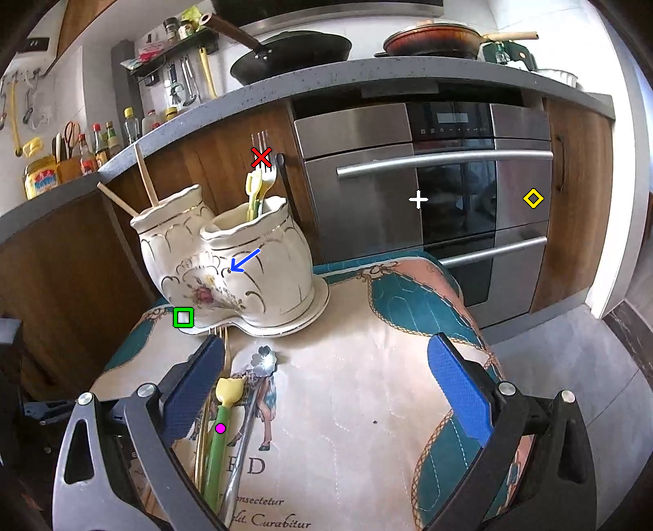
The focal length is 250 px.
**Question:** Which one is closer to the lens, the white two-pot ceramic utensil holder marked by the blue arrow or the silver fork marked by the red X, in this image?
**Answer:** the white two-pot ceramic utensil holder

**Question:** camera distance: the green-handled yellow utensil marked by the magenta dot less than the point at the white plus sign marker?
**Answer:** yes

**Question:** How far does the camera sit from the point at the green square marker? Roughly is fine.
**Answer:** 260 mm

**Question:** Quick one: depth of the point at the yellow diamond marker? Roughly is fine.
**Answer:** 425 mm

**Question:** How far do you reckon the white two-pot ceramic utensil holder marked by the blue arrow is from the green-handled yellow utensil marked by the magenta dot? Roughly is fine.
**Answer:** 125 mm

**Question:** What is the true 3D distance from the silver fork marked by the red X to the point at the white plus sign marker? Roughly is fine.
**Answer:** 329 mm

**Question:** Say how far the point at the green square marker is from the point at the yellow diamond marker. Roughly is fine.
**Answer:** 722 mm

